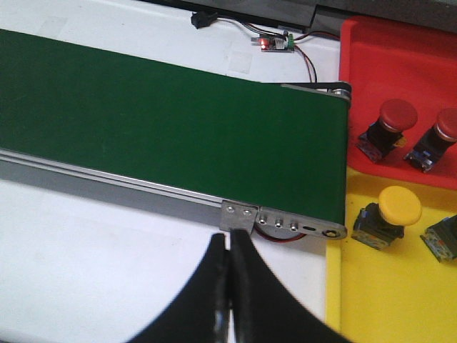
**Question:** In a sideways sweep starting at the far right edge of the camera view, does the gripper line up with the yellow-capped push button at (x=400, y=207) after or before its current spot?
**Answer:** before

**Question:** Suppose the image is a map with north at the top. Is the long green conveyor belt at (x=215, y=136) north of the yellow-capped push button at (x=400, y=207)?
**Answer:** yes

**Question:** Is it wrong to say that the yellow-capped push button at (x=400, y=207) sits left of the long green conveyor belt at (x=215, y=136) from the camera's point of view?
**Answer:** yes

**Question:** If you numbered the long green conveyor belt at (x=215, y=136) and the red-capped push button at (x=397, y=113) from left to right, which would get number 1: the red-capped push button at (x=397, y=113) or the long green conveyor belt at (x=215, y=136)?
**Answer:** the long green conveyor belt

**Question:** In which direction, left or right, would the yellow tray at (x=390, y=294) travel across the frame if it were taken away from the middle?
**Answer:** right

